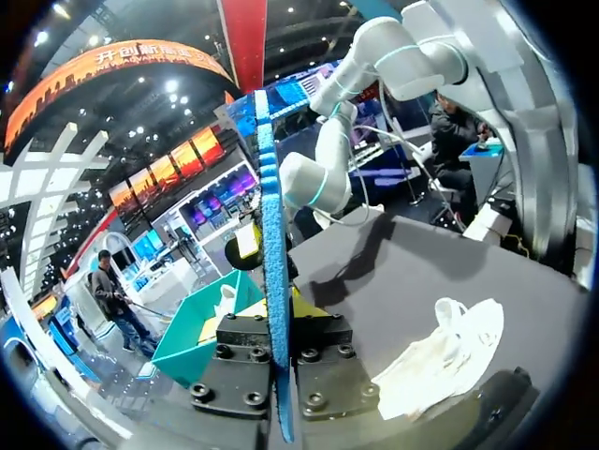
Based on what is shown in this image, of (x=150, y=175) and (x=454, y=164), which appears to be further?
(x=150, y=175)

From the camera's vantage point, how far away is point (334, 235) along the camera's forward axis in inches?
34.36

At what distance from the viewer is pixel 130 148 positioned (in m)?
4.36

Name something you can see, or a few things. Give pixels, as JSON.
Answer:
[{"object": "insole", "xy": [271, 234]}]

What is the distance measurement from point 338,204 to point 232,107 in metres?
2.38

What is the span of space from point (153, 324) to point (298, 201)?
4.82 metres

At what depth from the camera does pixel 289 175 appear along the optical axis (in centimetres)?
42.7

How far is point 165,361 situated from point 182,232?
20.783 feet

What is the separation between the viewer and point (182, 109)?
14.674ft

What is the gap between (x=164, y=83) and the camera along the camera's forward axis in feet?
10.18

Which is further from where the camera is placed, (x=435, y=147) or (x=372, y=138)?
(x=372, y=138)

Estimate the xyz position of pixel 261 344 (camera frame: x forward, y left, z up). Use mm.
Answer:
(71, 13, -50)

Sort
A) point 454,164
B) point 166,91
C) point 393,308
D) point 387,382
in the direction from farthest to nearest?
point 166,91, point 454,164, point 393,308, point 387,382

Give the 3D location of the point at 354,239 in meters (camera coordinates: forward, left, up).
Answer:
(0.745, -0.236, -0.058)

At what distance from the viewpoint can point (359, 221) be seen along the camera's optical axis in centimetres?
85.4

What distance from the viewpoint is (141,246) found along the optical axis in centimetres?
523.0

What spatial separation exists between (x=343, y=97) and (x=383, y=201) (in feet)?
7.86

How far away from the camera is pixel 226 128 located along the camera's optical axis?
550.8 centimetres
